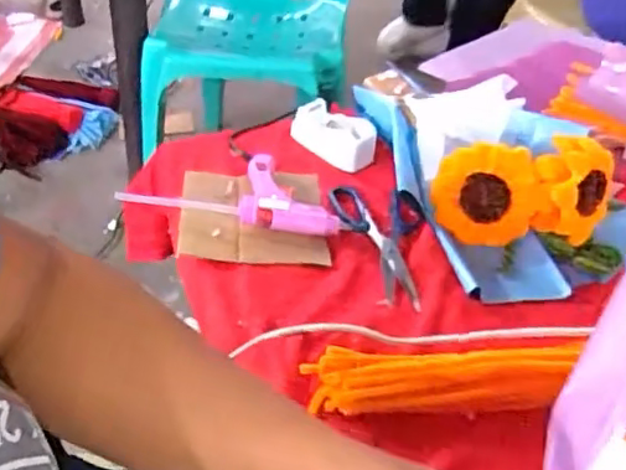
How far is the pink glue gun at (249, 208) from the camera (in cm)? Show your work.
Endpoints: (123, 192), (340, 232)
Real span ≈ 23.9 cm
Span in the image = √((340 − 123)² + (232 − 192)²) = 221 px
Focal length ≈ 690 px
Depth = focal length × real span / span in the image = 690 × 23.9 / 221 = 74.6 cm
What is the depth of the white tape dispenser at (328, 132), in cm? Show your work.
Endpoints: (292, 120), (374, 156)
Real span ≈ 10.9 cm
Span in the image = √((374 − 292)² + (156 − 120)²) = 90 px
Depth = focal length × real span / span in the image = 690 × 10.9 / 90 = 83.6 cm
